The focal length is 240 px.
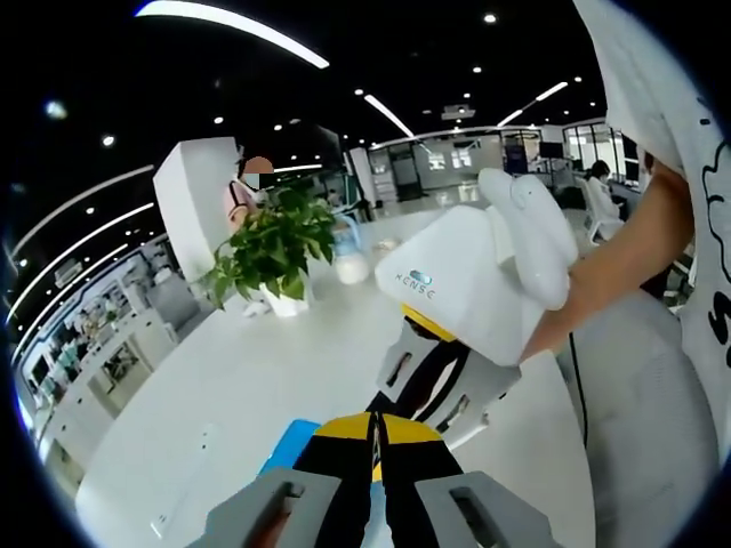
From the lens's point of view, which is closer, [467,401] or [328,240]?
[467,401]

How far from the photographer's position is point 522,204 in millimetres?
69

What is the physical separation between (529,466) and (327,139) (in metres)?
2.190

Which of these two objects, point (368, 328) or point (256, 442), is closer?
point (256, 442)

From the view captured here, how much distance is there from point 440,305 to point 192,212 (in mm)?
3207

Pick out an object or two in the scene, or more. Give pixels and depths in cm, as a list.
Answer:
- container (291, 438): 26.5 cm

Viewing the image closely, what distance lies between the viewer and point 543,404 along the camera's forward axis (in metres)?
0.249

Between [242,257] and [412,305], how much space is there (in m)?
0.581

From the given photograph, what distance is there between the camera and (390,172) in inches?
208.53

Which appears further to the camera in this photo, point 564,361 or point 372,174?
point 372,174

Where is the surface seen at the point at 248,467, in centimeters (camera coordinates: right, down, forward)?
(-20.3, 26.6, 26.3)

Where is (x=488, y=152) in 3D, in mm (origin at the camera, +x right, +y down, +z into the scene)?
(2618, -3456, 4613)

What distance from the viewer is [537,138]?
390.4 cm

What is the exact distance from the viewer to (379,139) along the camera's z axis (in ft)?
16.234

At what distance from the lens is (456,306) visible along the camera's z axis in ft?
0.262

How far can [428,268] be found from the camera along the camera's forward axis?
0.085m

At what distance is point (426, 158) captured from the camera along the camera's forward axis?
5016 millimetres

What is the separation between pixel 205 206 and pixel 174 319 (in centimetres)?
145.7
